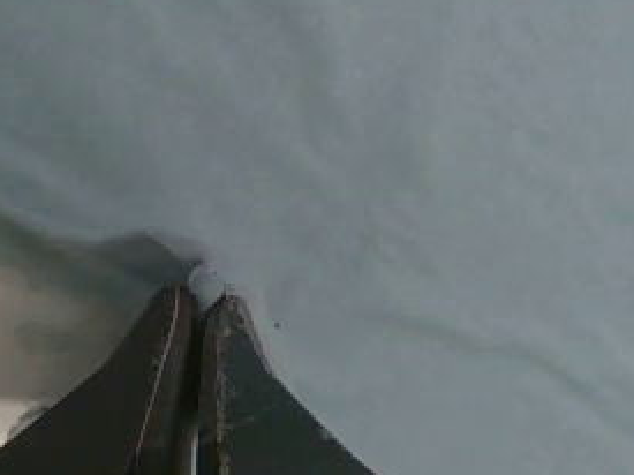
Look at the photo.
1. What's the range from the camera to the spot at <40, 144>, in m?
0.296
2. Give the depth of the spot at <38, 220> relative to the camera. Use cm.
29.9
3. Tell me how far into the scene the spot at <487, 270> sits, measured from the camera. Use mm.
393
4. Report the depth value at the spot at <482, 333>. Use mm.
398
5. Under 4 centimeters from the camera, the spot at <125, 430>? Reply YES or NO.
NO
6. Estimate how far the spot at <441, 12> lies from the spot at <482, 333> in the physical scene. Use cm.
13.8
